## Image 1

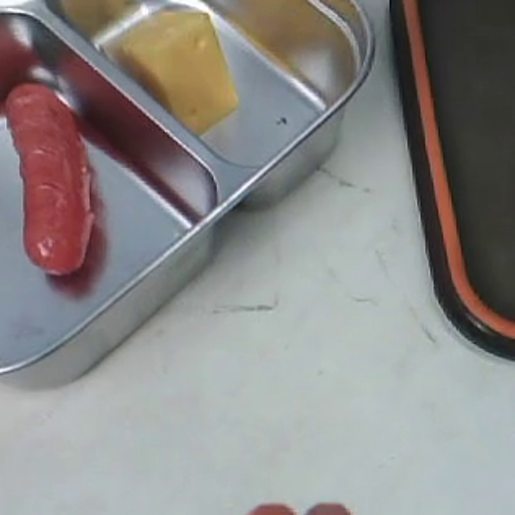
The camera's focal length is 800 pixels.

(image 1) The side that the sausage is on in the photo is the left.
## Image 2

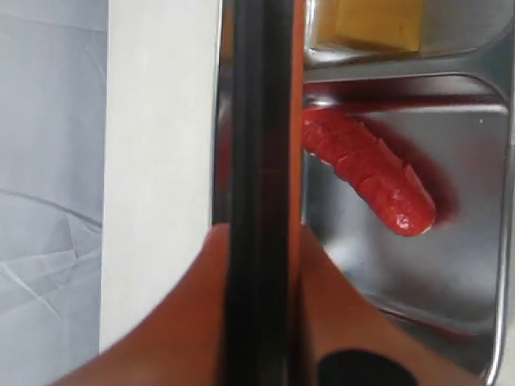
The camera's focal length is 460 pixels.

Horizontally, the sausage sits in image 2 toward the right.
